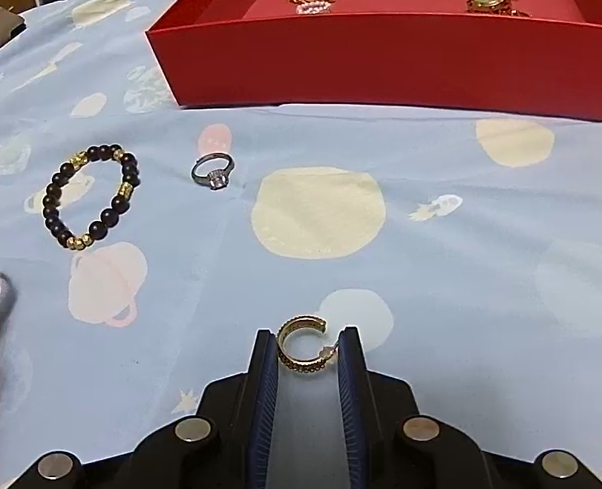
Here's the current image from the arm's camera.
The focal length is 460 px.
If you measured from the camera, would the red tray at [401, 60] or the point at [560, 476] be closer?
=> The point at [560, 476].
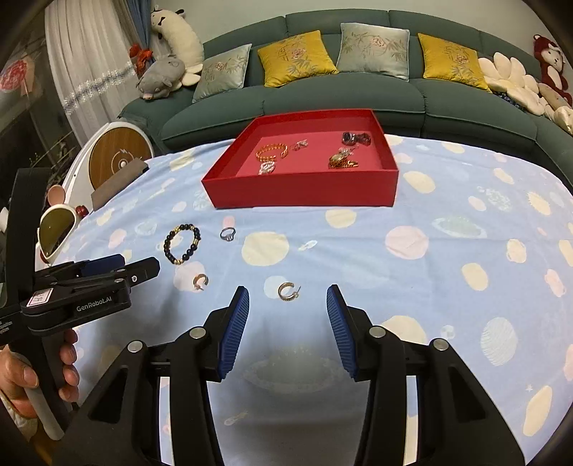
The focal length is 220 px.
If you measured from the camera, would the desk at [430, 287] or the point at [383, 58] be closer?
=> The desk at [430, 287].
